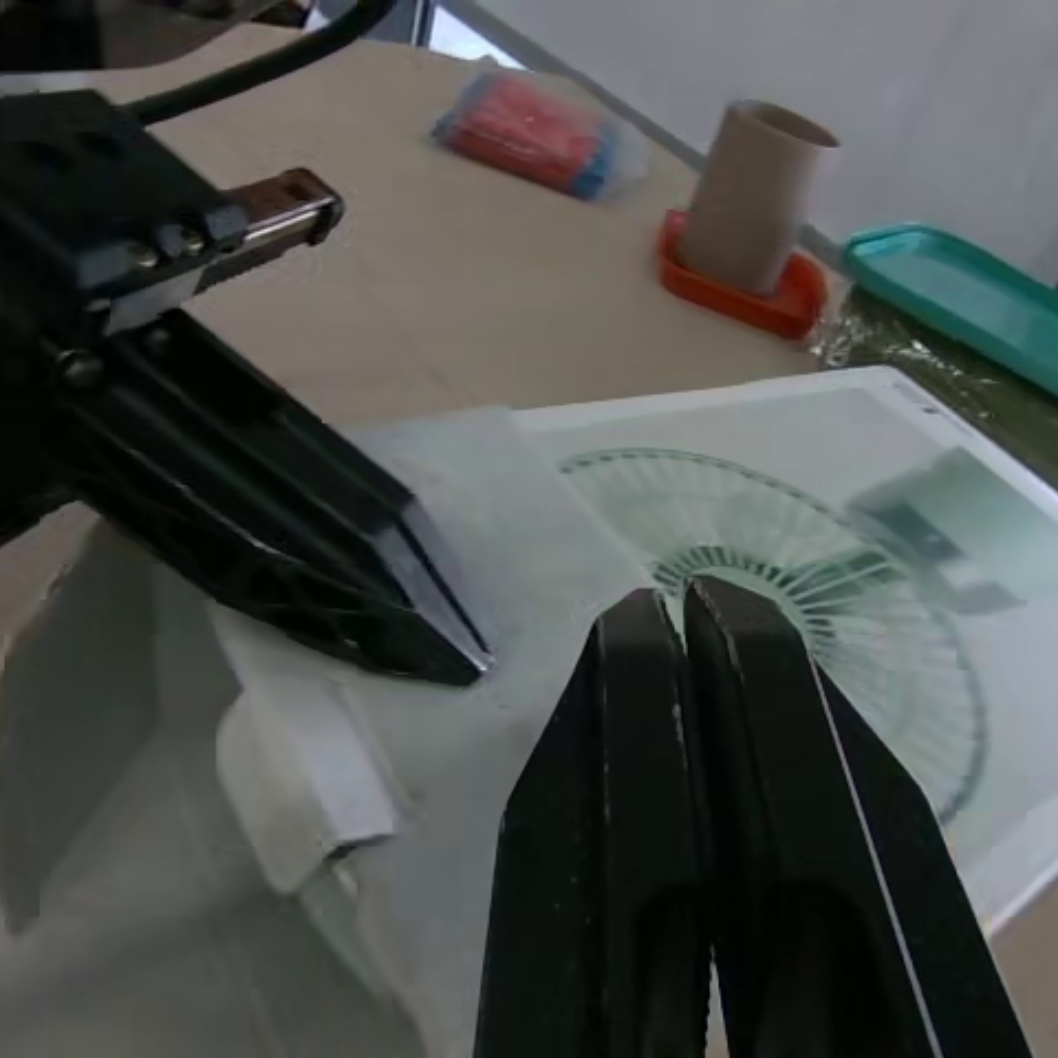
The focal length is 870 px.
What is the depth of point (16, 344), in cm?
11.4
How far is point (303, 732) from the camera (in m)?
0.124
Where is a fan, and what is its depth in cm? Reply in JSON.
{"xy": [695, 512], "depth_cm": 20.0}
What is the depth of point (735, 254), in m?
0.503
